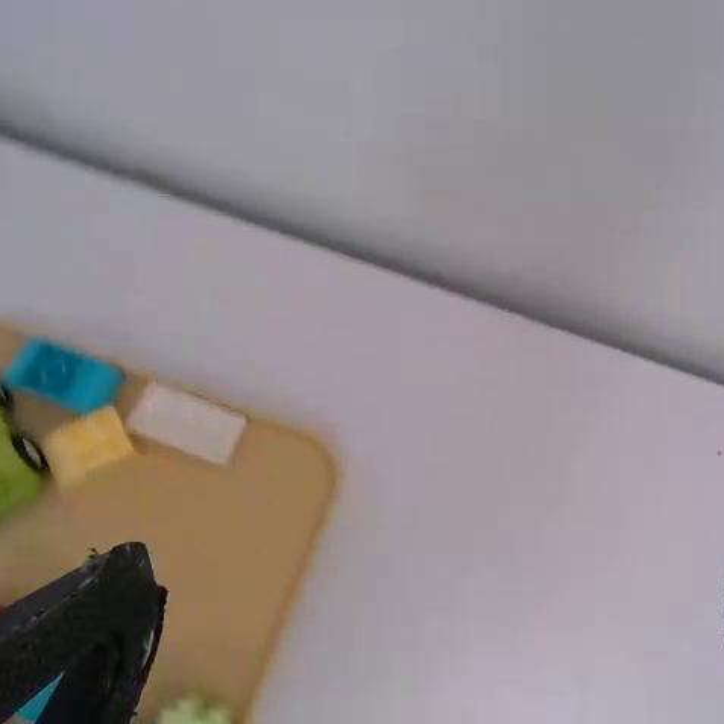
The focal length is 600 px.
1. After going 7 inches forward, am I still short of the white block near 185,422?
Yes.
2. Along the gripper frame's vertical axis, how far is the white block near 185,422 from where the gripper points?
4.6 inches down.
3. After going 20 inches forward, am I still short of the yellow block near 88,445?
No.
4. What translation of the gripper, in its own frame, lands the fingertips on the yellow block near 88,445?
8.0 inches left, 4.7 inches down, 8.5 inches forward.
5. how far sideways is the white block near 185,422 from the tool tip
6.1 inches left.
